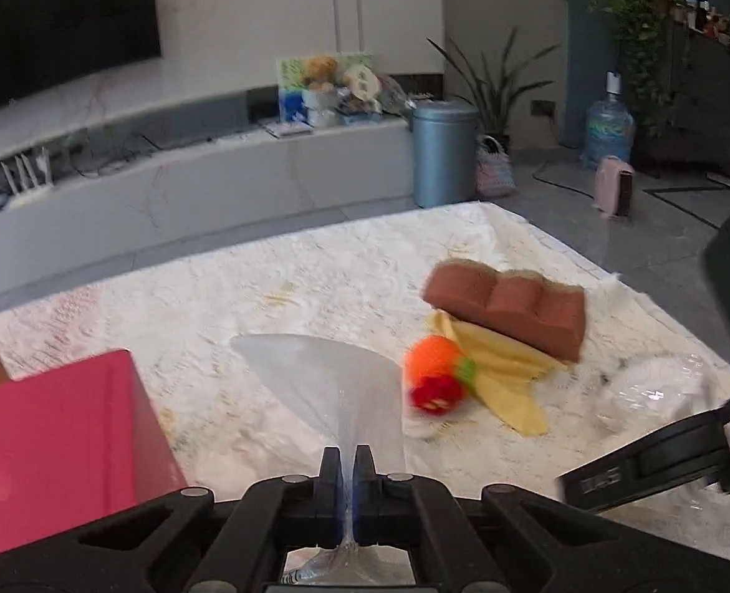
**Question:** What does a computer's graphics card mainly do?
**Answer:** It processes and produces the images shown on the display.

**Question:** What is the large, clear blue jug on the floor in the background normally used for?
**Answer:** Storing drinking water

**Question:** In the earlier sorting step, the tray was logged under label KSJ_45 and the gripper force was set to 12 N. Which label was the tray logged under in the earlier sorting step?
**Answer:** KSJ_45

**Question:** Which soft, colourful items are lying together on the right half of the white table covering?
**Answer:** A brown wavy block, a yellow cloth, and an orange, red and green fuzzy item

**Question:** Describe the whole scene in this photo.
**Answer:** A black gripper holds a piece of clear plastic above a table covered with a white patterned cloth, where a few colourful soft items and a pink-red box sit. Behind the table is a room with a long pale ledge, a dark screen on the wall, a blue-grey bin and some plants.

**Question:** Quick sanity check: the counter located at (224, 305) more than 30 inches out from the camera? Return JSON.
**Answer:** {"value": false}

